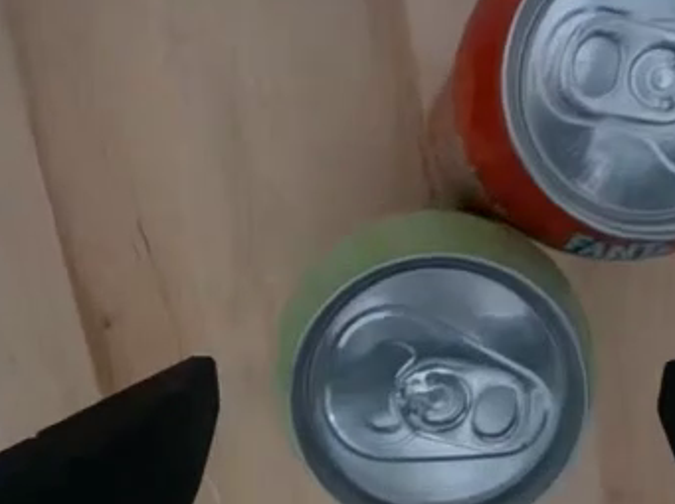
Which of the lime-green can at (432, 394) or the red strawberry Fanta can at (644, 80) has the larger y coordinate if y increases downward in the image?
the lime-green can
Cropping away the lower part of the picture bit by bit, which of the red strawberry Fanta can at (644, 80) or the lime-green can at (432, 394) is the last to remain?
the red strawberry Fanta can
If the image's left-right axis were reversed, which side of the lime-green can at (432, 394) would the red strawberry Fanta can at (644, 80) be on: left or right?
left
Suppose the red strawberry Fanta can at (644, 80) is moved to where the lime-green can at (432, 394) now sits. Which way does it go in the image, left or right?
left
